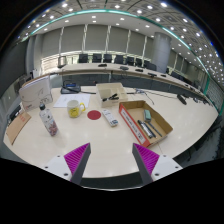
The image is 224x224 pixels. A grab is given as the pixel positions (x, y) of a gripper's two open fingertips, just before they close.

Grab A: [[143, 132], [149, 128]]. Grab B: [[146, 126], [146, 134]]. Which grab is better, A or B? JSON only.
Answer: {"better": "A", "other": "too_narrow"}

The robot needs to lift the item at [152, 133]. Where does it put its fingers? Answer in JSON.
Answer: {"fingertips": [[139, 128], [151, 128]]}

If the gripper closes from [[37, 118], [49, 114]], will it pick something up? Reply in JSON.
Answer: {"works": false, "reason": "misses"}

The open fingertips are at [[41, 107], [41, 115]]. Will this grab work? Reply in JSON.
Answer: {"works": true}

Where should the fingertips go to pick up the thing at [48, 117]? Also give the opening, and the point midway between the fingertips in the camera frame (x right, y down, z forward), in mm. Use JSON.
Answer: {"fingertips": [[38, 114], [49, 108]], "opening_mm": 68, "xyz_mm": [-311, -2, 304]}

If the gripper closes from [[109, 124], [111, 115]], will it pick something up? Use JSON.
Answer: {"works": false, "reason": "too_narrow"}

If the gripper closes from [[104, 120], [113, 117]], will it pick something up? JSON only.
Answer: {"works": true}

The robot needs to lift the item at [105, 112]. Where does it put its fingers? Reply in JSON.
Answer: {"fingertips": [[103, 121], [115, 116]]}

